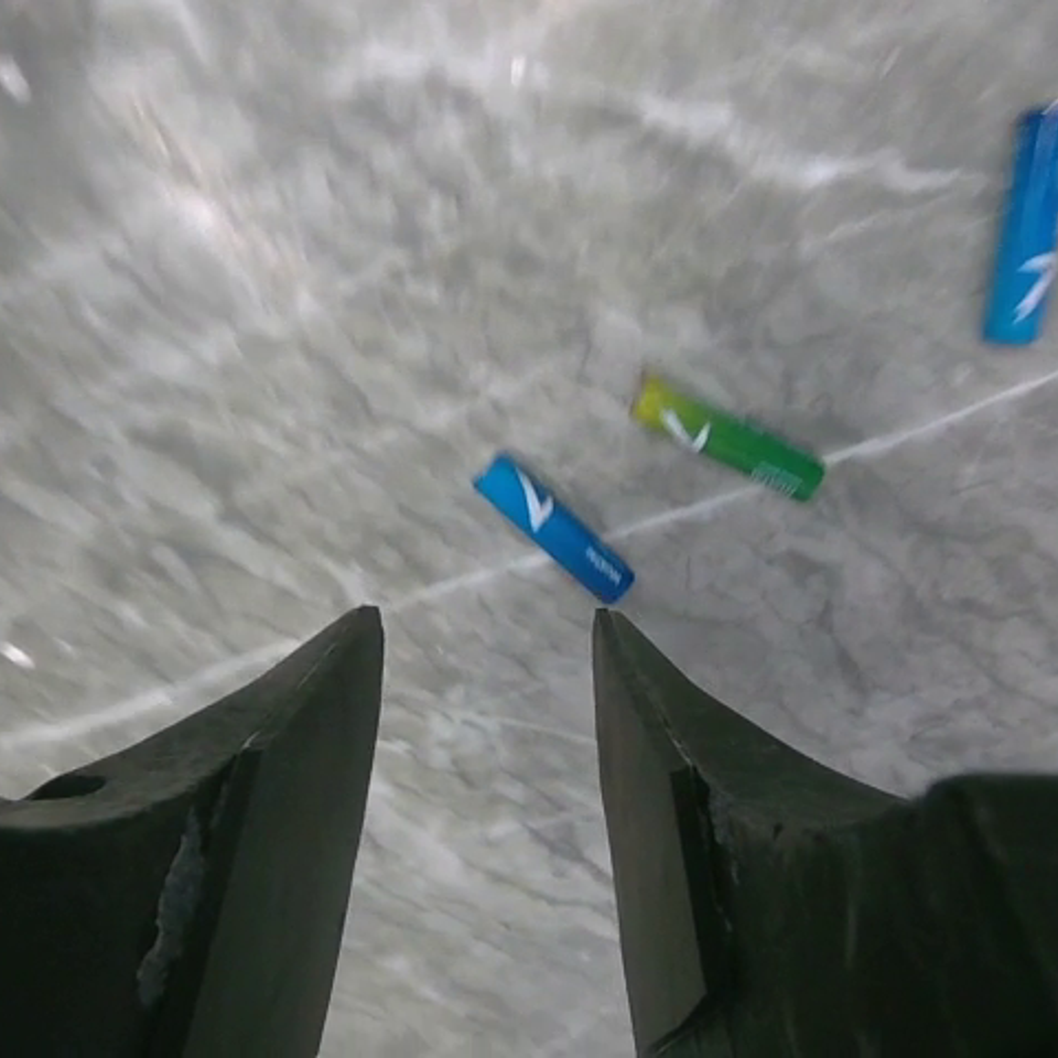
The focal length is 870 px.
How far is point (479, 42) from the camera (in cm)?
16.7
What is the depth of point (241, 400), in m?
0.199
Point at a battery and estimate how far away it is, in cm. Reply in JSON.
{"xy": [1048, 131], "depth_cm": 15.7}
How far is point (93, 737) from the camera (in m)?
0.242
